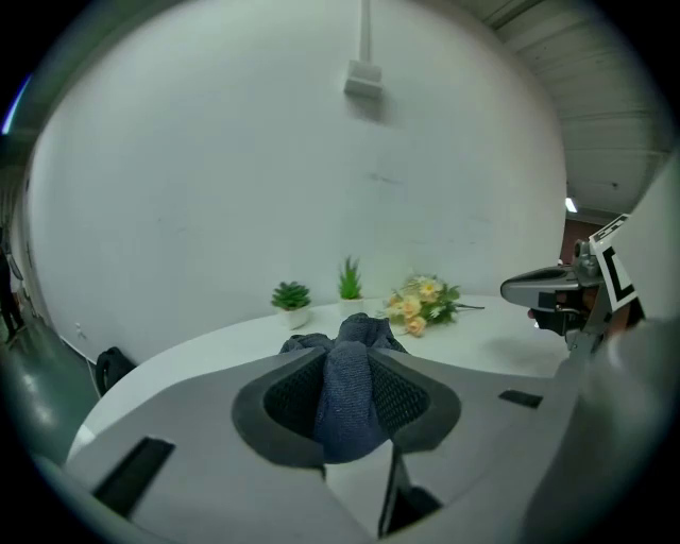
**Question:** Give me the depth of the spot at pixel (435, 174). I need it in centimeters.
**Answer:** ~37.1 cm

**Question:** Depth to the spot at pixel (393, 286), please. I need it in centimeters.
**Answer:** ~44.3 cm

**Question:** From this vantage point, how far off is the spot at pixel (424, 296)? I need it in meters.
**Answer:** ~0.268 m

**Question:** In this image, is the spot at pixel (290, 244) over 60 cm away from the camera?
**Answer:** no

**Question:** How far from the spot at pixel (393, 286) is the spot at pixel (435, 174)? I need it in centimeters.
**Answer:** ~34.0 cm

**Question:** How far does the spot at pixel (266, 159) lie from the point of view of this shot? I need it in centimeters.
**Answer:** ~29.7 cm

